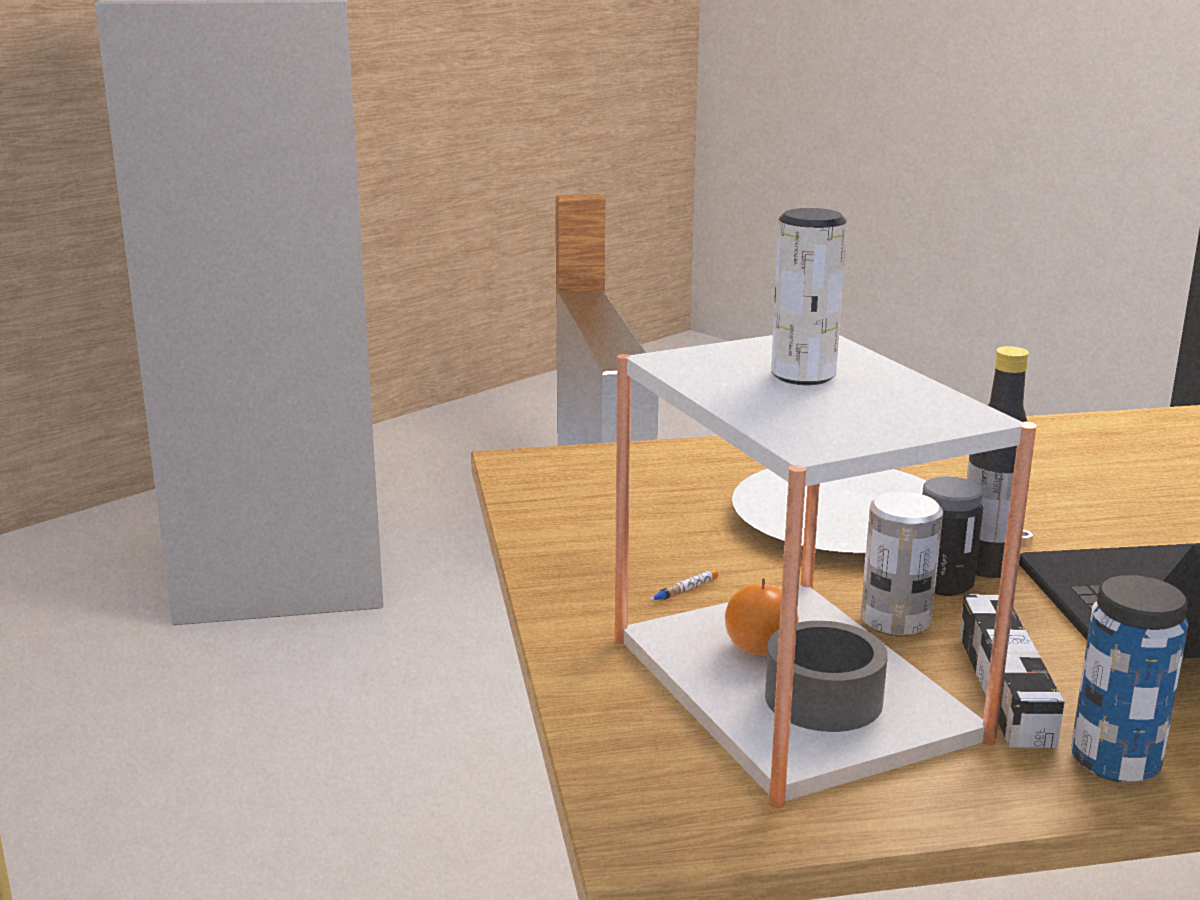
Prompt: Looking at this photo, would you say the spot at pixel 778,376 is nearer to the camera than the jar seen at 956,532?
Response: yes

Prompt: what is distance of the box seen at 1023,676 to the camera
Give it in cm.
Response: 115

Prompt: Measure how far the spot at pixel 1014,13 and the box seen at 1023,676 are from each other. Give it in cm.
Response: 296

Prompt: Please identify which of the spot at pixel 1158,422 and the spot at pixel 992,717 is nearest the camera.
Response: spot at pixel 992,717

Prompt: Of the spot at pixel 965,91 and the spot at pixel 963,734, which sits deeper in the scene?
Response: spot at pixel 965,91

